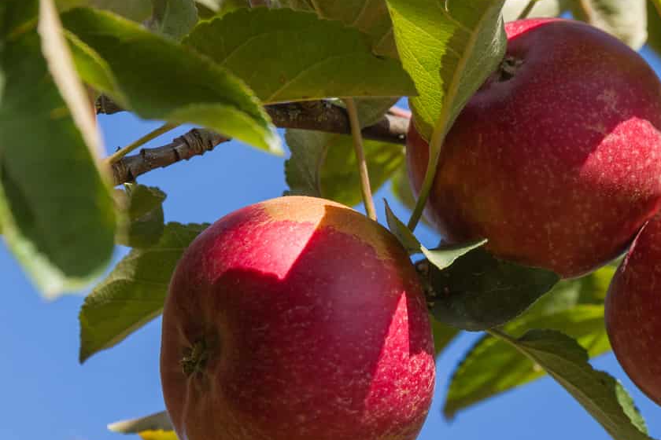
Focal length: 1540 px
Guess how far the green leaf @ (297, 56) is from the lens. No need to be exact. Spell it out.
Forty centimetres.
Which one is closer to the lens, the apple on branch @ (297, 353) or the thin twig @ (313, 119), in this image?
The apple on branch.
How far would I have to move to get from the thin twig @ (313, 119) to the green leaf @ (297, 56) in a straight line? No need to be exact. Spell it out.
Six centimetres.
